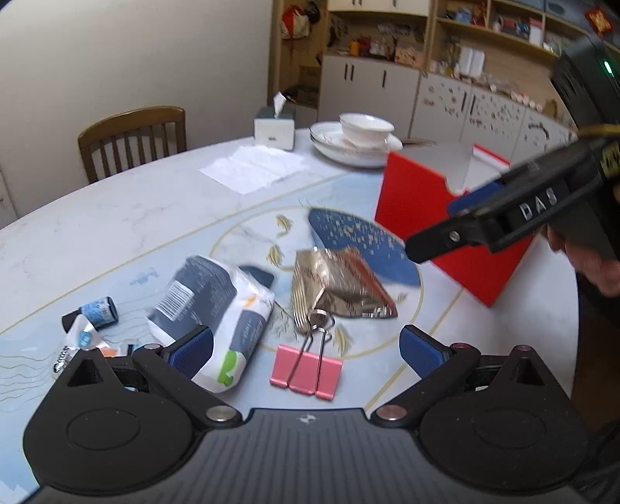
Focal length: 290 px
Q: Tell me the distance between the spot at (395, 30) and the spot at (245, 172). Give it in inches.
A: 97.5 inches
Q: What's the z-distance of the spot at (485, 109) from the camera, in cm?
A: 149.6 centimetres
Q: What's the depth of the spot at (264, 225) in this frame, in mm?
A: 378 millimetres
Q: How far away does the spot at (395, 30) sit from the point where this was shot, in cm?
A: 188.4 centimetres
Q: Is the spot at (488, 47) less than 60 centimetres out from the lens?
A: no
